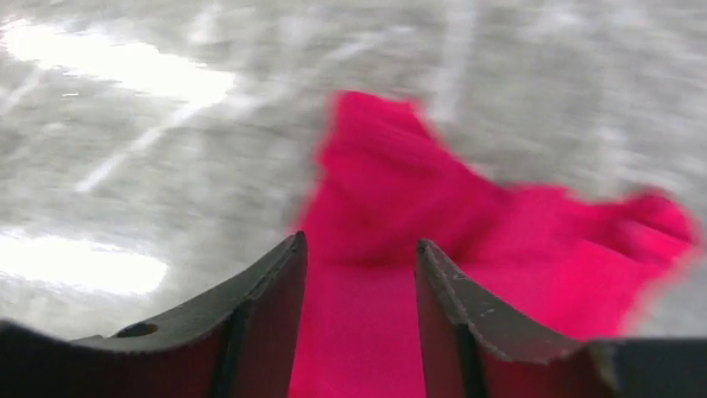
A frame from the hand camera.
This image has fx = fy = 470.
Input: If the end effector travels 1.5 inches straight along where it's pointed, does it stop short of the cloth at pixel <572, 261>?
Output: yes
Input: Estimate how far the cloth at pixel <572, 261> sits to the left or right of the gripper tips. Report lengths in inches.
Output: right 4.3 inches
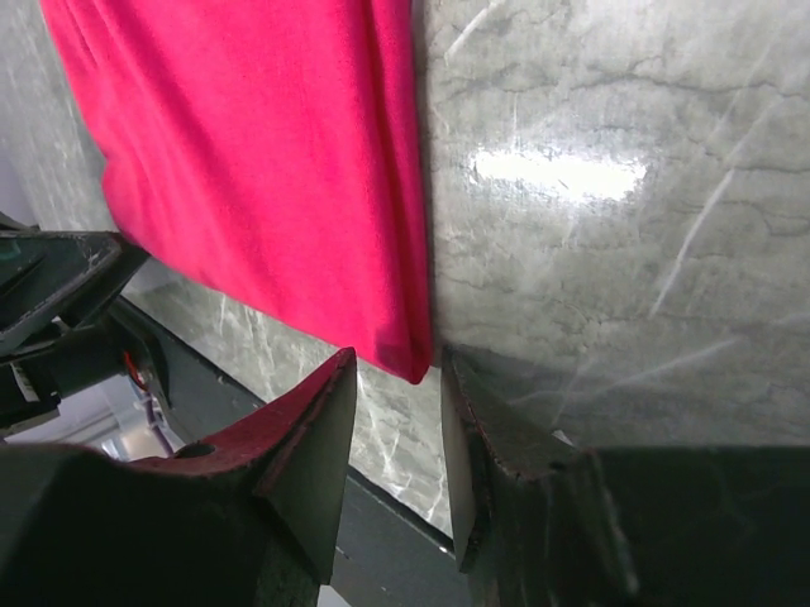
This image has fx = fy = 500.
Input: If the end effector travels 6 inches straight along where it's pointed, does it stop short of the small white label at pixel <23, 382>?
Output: no
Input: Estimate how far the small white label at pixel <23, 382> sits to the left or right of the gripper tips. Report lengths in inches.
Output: left 11.7 inches
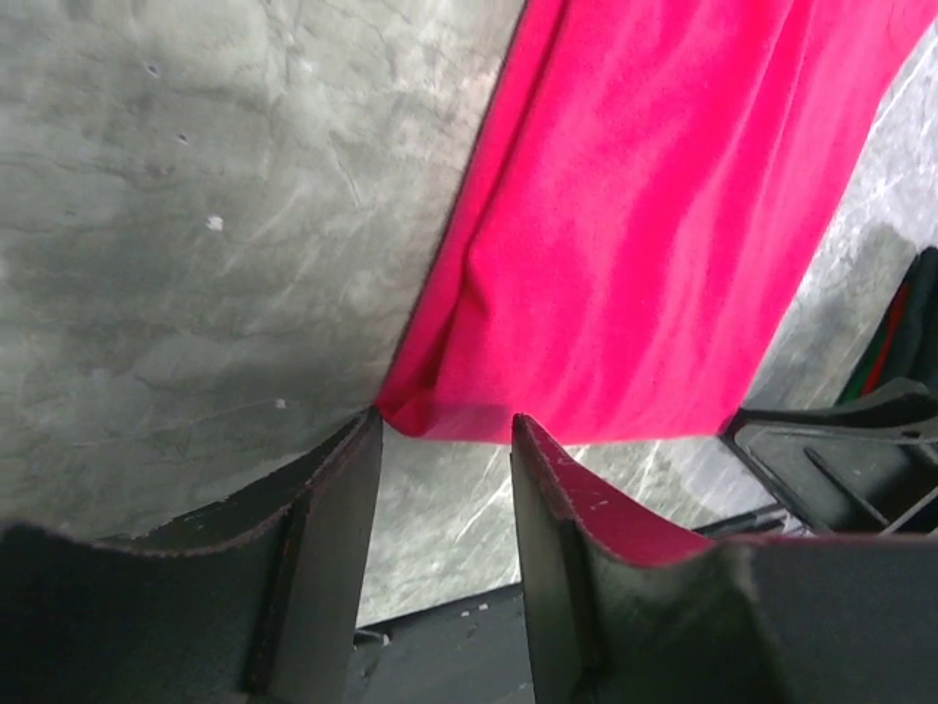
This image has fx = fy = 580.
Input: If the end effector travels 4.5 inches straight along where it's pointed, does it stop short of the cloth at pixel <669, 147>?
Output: no
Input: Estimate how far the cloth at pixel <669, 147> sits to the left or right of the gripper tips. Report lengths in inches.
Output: right 2.6 inches
